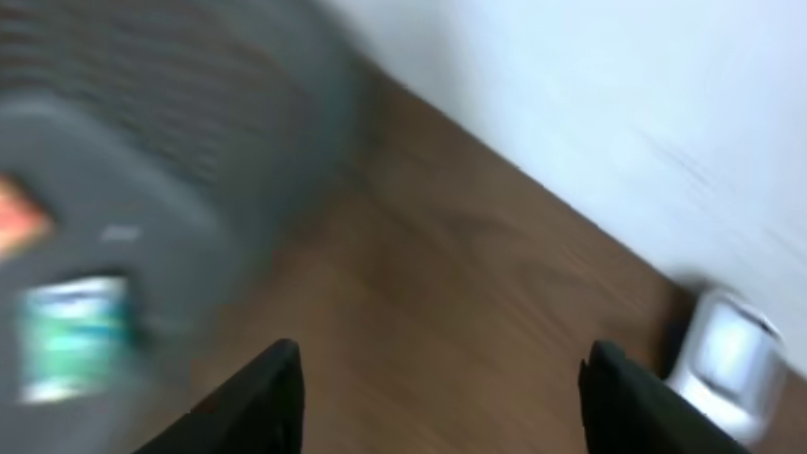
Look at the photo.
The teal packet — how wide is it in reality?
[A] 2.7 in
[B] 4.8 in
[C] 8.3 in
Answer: A
